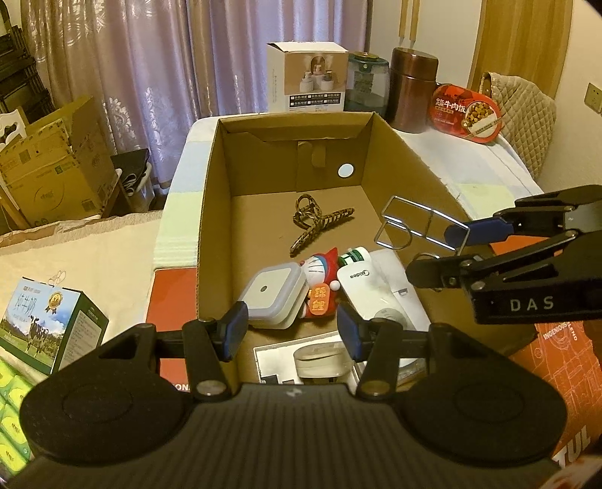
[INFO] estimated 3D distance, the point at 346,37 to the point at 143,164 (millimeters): 1268
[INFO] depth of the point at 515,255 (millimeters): 104
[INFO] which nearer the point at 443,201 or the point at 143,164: point at 443,201
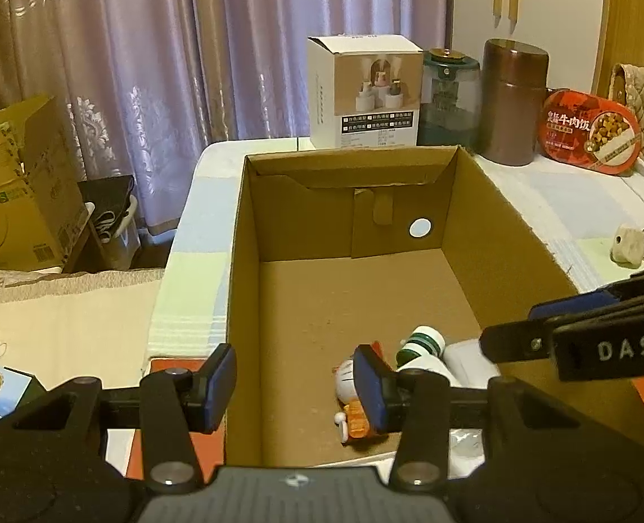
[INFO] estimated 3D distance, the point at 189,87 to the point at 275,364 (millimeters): 1314
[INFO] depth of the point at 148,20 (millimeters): 1189
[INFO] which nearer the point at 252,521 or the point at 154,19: point at 252,521
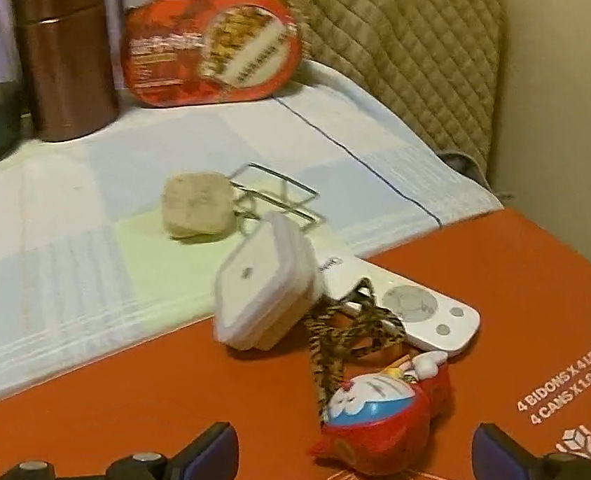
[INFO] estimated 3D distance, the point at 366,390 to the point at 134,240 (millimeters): 232
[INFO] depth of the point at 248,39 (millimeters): 561
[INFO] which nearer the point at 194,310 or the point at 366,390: point at 366,390
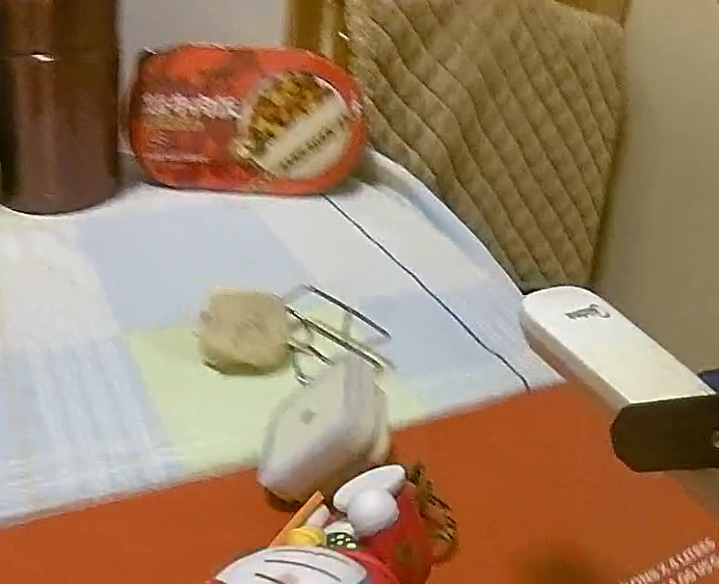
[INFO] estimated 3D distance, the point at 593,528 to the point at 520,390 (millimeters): 118
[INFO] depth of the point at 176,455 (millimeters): 384
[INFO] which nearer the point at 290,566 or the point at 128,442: point at 290,566
